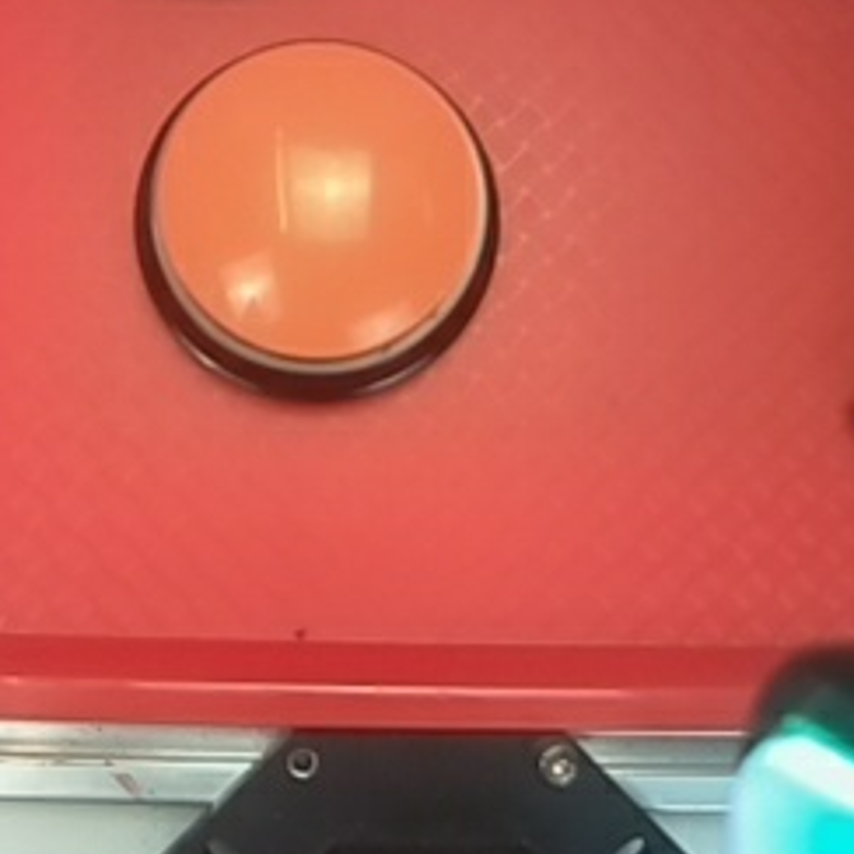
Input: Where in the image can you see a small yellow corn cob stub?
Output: can't see any small yellow corn cob stub
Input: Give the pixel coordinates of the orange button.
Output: column 309, row 211
